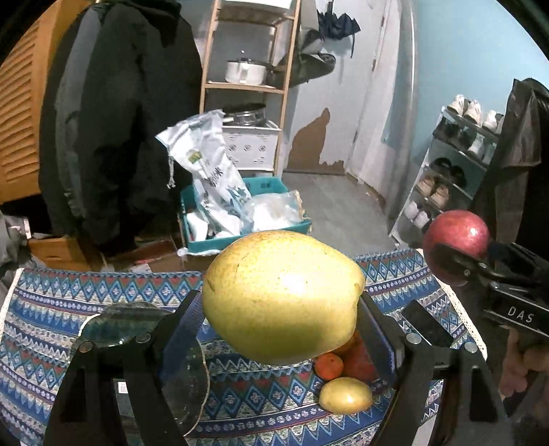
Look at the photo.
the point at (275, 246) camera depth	4.0 inches
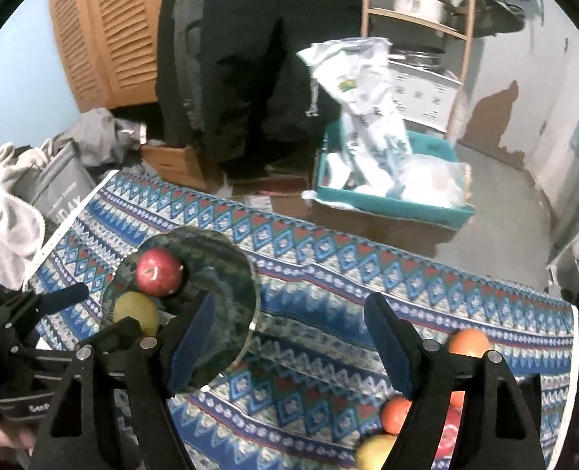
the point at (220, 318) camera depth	12.2 inches
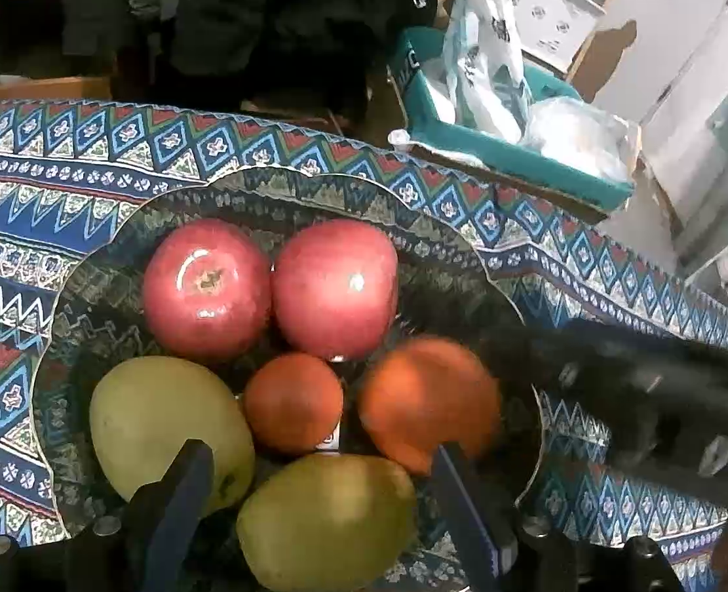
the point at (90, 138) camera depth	9.7 inches
